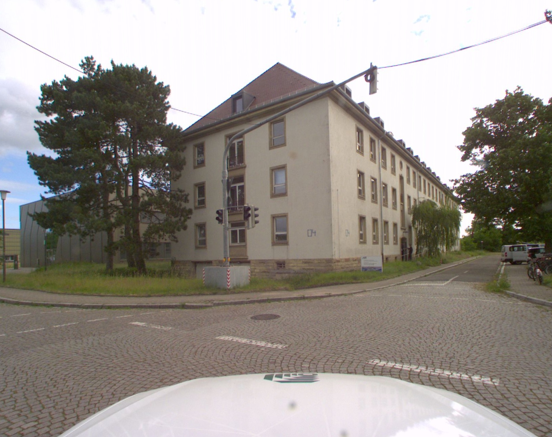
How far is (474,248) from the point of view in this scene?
71.7m

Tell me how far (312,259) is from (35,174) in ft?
65.5

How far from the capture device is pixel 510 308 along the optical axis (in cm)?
809

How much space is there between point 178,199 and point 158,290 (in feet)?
47.1

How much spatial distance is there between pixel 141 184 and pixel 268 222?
35.8ft

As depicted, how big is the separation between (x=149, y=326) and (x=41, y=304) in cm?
722

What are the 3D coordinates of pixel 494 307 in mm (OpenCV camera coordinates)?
(5722, 2281, 8232)

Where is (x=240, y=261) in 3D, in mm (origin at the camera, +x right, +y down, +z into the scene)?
(-2756, 3356, 25836)

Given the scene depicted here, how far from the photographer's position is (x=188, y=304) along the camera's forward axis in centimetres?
1105

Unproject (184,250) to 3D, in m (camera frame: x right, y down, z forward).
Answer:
(-8.27, 2.96, 29.96)

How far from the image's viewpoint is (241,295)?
1211cm

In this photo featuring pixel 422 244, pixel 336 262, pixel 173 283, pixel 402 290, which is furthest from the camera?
pixel 422 244

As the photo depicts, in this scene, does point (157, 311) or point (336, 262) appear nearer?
point (157, 311)

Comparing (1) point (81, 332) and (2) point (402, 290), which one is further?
(2) point (402, 290)

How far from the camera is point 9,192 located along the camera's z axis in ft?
66.7

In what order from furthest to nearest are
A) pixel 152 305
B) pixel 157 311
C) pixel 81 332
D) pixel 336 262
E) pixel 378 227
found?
pixel 378 227 > pixel 336 262 > pixel 152 305 > pixel 157 311 > pixel 81 332

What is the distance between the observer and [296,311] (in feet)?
28.1

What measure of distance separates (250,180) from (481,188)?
57.5ft

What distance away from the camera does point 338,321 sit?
23.1 ft

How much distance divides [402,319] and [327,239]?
47.5ft

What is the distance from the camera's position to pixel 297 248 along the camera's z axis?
899 inches

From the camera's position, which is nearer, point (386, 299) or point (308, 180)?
point (386, 299)

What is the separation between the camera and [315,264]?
859 inches
